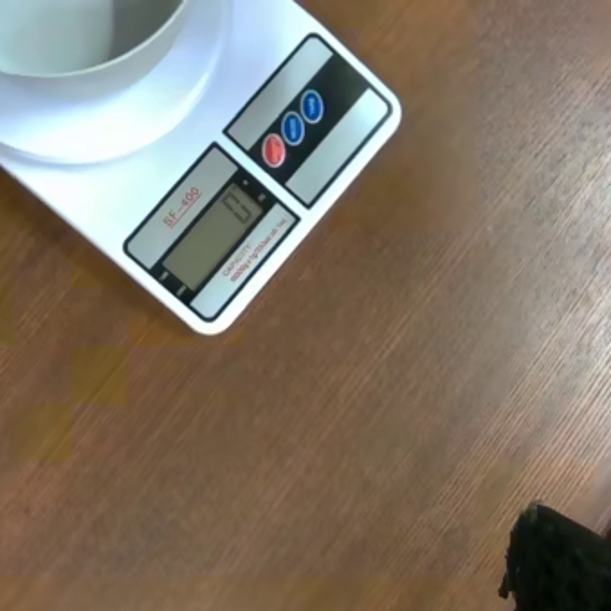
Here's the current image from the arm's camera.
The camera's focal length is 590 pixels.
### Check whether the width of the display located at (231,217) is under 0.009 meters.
nope

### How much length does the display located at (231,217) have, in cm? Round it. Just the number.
5

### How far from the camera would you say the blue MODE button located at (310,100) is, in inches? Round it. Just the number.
11

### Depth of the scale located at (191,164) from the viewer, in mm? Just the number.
278

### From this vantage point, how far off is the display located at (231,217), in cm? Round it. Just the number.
28

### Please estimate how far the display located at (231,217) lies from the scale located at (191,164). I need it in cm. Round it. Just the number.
3

